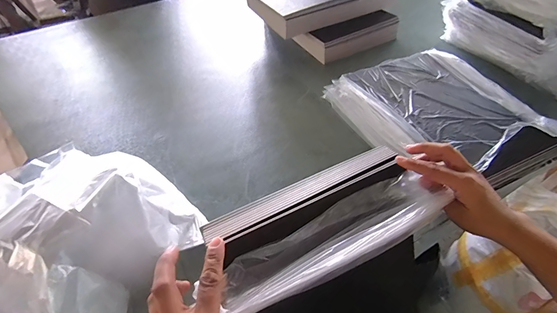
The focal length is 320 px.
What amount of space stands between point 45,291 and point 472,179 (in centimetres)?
52.3

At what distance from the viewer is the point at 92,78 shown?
34.99 inches

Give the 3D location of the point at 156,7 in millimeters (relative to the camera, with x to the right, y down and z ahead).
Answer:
(-457, -557, 1247)

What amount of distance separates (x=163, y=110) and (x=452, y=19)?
2.463 feet

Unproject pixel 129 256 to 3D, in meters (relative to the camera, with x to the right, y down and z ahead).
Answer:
(-0.209, 0.141, 0.462)

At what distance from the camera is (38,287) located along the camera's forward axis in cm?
41.0

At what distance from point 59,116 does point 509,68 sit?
1.088 m

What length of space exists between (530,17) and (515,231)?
61.0cm

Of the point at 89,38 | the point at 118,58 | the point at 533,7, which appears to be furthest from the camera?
the point at 89,38

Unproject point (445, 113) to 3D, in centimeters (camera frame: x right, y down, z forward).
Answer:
(34.1, -8.7, 63.8)

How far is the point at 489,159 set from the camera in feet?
1.727

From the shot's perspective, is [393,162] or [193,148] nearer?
[393,162]

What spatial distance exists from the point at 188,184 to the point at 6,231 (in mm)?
262

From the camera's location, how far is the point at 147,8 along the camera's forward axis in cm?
123.8

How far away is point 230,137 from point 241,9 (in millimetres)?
607

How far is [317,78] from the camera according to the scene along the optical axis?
83.1 cm

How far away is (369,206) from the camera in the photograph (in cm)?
35.4

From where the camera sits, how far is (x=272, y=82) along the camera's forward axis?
0.811 metres

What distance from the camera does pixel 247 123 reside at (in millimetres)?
710

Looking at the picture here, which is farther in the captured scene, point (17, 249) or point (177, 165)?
point (177, 165)

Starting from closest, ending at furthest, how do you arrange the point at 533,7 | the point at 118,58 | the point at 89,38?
the point at 533,7, the point at 118,58, the point at 89,38

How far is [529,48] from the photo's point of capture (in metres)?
0.636

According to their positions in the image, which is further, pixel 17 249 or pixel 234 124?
pixel 234 124
